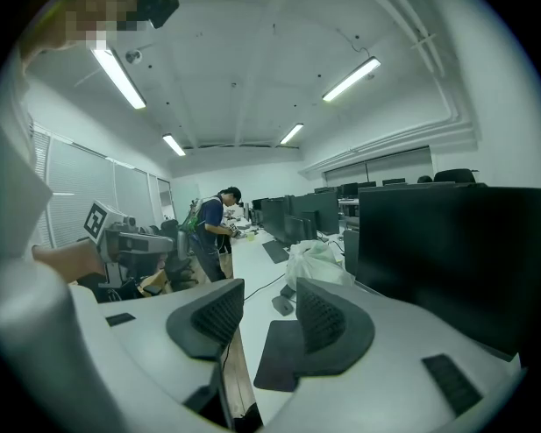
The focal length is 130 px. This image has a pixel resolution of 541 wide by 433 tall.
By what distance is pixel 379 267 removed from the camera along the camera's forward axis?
1.002ft

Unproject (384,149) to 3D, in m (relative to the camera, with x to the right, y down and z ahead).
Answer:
(2.588, -1.519, 2.237)

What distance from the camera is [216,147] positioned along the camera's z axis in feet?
13.678

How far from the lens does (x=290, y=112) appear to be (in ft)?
9.809

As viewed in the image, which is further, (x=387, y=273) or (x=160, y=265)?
(x=387, y=273)

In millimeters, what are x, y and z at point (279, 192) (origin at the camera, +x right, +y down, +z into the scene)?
(324, -897, 4853)

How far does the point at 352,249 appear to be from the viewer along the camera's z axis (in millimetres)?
559

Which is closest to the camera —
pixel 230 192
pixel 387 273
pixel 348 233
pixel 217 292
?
pixel 217 292

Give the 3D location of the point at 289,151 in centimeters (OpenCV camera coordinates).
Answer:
(78.0, -266.7, 502.8)

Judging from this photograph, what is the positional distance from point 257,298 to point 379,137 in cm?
331.2

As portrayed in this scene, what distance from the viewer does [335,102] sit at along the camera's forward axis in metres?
2.442

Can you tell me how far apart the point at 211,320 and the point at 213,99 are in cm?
356.0

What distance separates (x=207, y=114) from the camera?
2.634m

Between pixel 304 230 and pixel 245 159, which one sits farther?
pixel 245 159

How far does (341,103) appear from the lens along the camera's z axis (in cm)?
242.5

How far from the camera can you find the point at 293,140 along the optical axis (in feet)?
15.623

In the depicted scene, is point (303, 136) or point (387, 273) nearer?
point (387, 273)

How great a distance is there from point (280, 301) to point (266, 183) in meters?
4.484

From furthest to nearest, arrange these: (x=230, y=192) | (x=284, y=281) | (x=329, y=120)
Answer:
(x=329, y=120), (x=230, y=192), (x=284, y=281)

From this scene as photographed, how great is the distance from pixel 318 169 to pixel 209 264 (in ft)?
14.732

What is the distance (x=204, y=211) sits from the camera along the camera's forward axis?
1.376 metres

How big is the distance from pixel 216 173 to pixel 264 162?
5.854 feet

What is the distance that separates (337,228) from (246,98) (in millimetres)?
2977
